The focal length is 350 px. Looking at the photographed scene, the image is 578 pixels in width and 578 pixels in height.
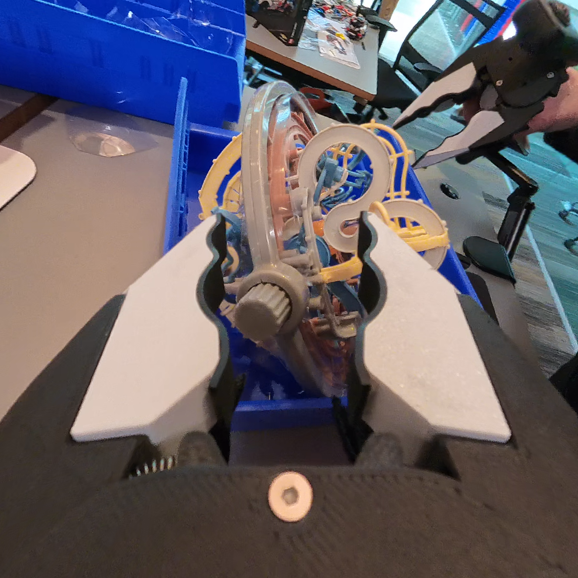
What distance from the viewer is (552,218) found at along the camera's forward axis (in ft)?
8.795

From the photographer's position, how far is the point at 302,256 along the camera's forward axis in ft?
0.520

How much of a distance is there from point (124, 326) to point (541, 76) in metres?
0.421

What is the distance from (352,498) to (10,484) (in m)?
0.052

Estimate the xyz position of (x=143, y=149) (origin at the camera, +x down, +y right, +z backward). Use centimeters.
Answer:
(-15.4, -15.9, -37.3)

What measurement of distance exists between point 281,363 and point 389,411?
0.718 ft

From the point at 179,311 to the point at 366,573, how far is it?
0.062m

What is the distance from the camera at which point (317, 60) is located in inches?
56.51

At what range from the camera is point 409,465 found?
0.070 meters

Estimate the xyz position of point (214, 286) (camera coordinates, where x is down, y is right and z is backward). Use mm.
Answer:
(-1, -22, -104)

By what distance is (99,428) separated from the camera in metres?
0.065

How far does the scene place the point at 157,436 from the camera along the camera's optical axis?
6.6cm

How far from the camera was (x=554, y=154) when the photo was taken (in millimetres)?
3475

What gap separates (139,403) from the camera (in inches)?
2.69

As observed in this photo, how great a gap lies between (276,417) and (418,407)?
163 mm

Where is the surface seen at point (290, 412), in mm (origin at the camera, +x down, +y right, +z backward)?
(70, 1, -211)

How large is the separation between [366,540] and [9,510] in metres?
0.051

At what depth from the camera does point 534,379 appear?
0.234 feet
